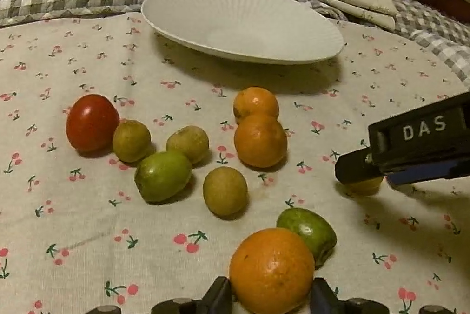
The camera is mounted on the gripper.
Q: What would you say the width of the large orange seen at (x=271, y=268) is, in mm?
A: 39 mm
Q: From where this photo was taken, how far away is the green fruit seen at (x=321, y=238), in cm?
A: 18.2 cm
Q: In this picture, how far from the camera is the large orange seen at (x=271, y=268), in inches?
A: 5.6 in
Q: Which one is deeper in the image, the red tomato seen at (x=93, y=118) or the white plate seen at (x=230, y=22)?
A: the white plate
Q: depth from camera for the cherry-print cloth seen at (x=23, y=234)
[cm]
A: 15.7 cm
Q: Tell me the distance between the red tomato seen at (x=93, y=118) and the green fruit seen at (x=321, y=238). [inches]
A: 6.1 in
